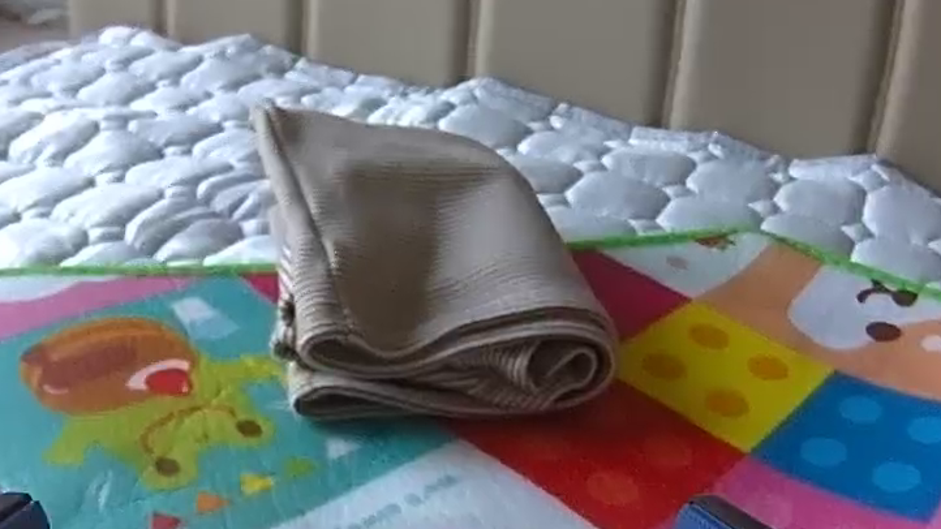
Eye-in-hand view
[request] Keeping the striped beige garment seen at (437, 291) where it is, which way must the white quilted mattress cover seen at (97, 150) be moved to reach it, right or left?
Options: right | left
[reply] right
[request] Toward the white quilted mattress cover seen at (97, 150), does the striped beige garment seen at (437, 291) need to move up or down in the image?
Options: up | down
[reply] up
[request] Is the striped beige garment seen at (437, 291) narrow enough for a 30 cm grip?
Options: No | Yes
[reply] Yes
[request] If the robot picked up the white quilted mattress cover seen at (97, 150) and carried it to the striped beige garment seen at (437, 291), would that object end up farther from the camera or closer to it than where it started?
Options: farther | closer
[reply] closer
